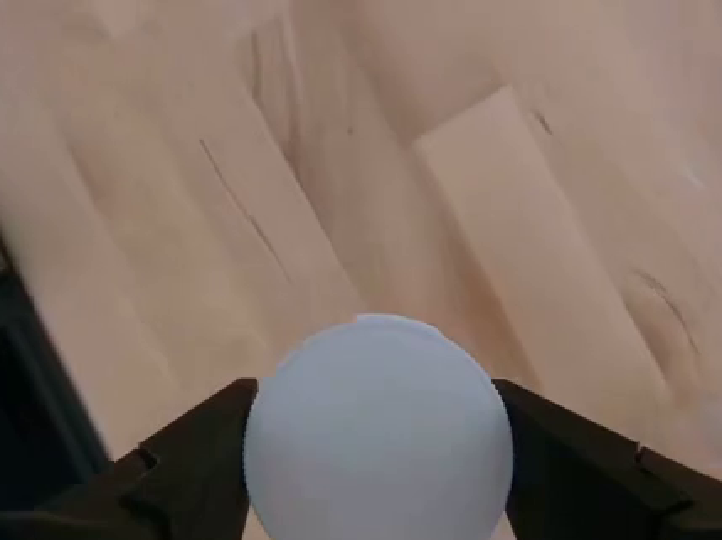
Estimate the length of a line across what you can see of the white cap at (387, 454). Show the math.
True size ≈ 4.5 cm
Edges: (253, 410), (507, 494)
Size in the image = √((507 - 253)² + (494 - 410)²) = 268 px
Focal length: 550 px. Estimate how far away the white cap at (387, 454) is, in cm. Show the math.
Depth = focal length × true size / size in the image = 550 × 4.5 / 268 = 9.2 cm
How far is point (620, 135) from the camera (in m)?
0.20
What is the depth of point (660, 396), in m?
0.21
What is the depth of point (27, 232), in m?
0.26
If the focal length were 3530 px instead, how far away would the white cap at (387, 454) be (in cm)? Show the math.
Depth = focal length × true size / size in the image = 3530 × 4.5 / 268 = 59.3 cm
